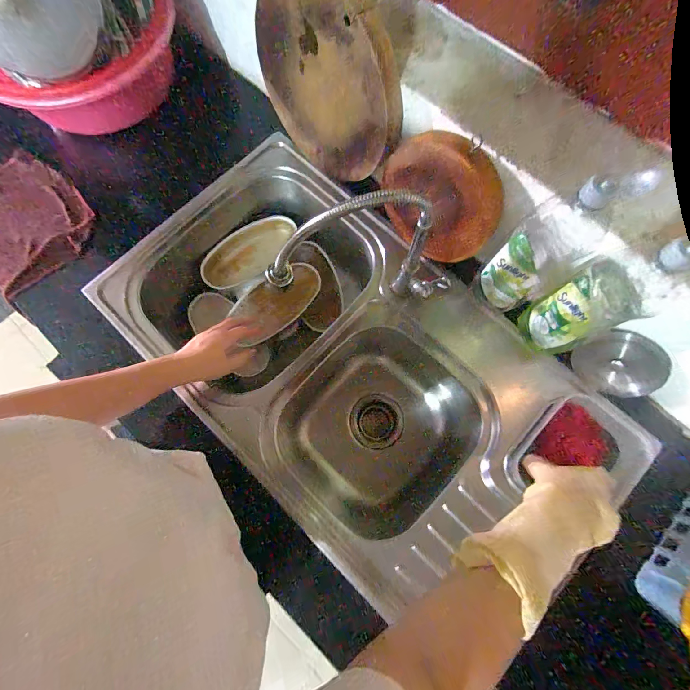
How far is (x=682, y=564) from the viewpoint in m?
0.459

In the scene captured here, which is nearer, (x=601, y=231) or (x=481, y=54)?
(x=601, y=231)

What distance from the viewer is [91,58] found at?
0.526 metres

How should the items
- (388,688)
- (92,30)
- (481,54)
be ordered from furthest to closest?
(92,30) > (481,54) > (388,688)

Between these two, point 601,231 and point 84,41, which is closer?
point 601,231

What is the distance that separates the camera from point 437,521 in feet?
1.700

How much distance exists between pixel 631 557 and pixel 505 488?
203 millimetres

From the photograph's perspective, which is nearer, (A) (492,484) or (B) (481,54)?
(B) (481,54)

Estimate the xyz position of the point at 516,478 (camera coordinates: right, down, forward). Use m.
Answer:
(0.267, 0.207, 0.521)

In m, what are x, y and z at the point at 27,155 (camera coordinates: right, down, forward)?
(-0.604, -0.361, 0.638)

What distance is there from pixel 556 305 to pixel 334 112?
1.485 feet

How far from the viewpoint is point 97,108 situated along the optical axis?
571 mm

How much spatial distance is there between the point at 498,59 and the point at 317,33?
243 mm

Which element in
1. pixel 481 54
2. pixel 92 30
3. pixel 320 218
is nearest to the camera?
pixel 320 218

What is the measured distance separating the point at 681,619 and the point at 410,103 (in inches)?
29.71

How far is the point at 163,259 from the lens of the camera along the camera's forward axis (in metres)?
0.653

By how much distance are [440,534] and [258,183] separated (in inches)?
27.38

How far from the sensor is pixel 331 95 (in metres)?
0.513

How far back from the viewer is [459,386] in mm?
658

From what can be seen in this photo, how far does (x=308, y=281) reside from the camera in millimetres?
682

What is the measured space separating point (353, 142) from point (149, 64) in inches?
15.16

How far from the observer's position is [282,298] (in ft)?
2.232

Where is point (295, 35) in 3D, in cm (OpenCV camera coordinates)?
(-6.9, -43.5, 47.1)
